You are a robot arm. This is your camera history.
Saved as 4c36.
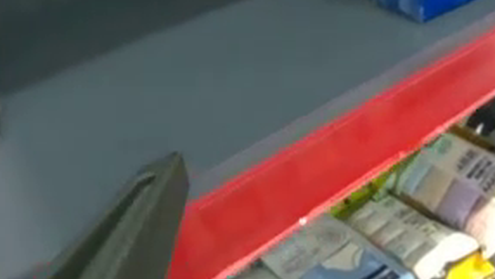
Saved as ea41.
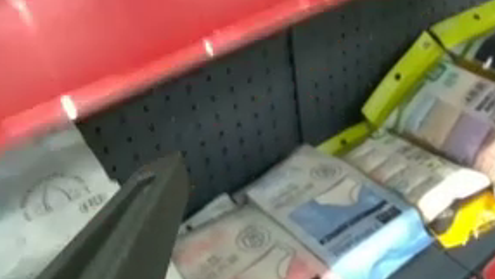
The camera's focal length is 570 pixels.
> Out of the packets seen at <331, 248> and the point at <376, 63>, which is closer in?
packets seen at <331, 248>
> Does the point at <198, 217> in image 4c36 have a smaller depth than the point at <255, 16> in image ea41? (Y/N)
N
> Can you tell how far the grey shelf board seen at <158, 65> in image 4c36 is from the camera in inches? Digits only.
14.3
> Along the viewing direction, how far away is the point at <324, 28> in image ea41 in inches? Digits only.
29.0
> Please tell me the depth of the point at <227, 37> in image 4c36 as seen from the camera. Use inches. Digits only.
14.9
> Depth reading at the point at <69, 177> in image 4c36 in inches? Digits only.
11.5
